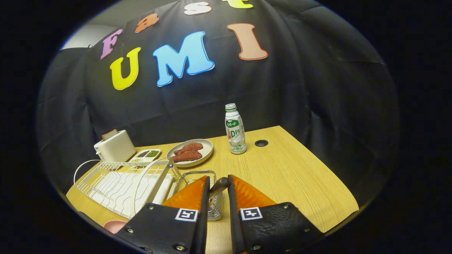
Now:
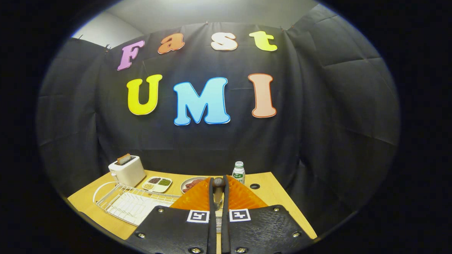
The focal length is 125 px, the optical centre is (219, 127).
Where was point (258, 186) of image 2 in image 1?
[266, 142]
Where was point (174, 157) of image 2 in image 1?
[163, 124]
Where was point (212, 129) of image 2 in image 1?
[196, 80]
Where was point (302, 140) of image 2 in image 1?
[308, 87]
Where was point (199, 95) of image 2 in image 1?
[177, 51]
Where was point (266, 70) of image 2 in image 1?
[246, 21]
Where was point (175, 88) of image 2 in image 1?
[154, 53]
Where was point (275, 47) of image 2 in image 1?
[251, 5]
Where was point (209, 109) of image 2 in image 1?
[190, 60]
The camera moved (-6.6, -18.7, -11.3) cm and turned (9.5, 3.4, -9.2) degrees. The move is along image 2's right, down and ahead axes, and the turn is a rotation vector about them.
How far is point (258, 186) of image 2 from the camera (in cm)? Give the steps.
Same point in image 1: (266, 142)
Lens distortion: too large to triangulate
Depth by eye ≈ 57.5 cm
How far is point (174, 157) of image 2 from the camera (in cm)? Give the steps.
Same point in image 1: (163, 124)
Lens distortion: too large to triangulate
Depth by eye ≈ 74.4 cm
